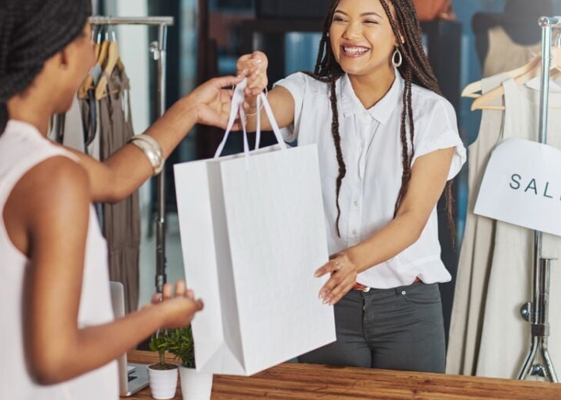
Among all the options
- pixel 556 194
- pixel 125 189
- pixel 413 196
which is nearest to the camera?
pixel 125 189

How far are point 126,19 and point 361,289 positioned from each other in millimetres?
1515

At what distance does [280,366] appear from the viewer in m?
2.11

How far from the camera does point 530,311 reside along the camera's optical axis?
2.91m

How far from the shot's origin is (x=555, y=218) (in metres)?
2.84

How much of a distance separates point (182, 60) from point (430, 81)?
2.12 metres

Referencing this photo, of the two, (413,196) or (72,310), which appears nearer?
(72,310)

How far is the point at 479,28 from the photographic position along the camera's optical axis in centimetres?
402

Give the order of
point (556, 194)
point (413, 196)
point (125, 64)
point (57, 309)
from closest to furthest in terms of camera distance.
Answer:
point (57, 309) → point (413, 196) → point (556, 194) → point (125, 64)

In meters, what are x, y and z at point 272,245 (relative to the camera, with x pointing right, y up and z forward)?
(-0.01, -0.08, 1.70)

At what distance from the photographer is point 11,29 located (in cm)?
116

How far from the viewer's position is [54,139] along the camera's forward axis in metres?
3.45

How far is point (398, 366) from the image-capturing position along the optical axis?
2300 millimetres

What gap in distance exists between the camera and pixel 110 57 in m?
3.58

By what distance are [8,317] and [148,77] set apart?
127 inches

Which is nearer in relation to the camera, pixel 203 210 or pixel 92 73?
pixel 203 210

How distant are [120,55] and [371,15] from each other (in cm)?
231

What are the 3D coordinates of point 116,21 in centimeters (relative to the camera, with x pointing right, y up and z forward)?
(-56, 61, 332)

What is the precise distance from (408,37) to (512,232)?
3.07ft

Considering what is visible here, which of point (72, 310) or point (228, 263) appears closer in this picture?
point (72, 310)

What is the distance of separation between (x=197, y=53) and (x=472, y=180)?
1.68 metres

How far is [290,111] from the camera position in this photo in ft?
7.63

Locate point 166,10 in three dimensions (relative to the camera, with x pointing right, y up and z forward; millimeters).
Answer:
(-500, 833, 4284)
